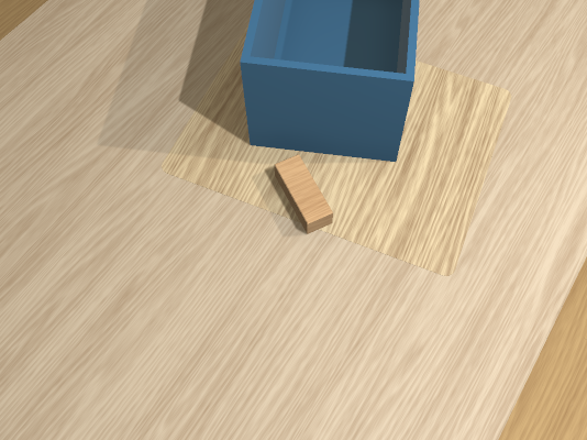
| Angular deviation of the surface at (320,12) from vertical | 90 degrees |
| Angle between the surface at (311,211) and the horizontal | 0 degrees |
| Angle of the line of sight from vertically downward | 27 degrees |
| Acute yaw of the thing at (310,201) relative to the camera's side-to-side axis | 64 degrees |
